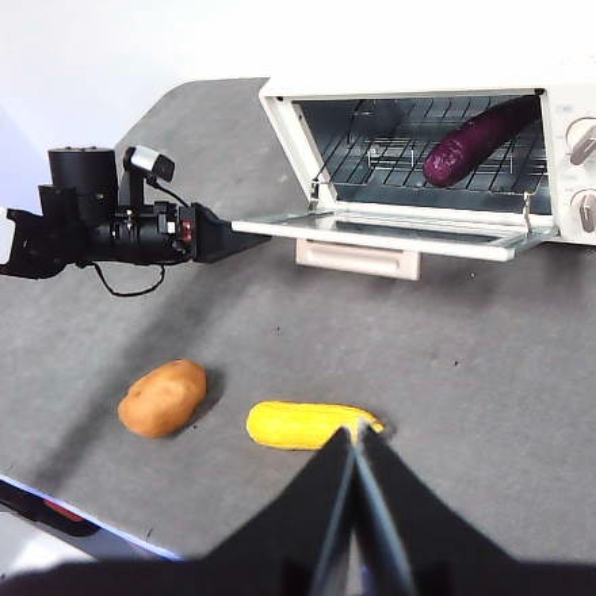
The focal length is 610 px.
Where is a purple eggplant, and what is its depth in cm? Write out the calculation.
Pixel: (481, 140)
Edges: (467, 121), (493, 152)
Size in the image = sqrt((493 - 467)**2 + (152 - 121)**2) = 40 px
True size ~ 3.9 cm
Distance from the camera = focal length * true size / size in the image = 610 * 3.9 / 40 = 59.5 cm
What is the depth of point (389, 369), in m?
0.60
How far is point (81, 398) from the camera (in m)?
0.71
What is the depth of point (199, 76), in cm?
114.5
